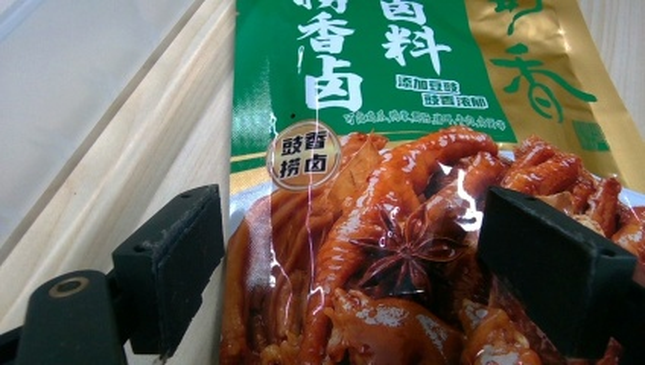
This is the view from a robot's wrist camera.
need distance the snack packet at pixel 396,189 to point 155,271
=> 7.3 cm
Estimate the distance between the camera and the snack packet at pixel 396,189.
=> 10.7 cm
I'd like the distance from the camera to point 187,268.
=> 7.1 cm
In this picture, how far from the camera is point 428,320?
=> 9.3 cm
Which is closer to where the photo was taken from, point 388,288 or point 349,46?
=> point 388,288
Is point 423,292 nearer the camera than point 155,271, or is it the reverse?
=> point 155,271
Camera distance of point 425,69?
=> 13.0 cm
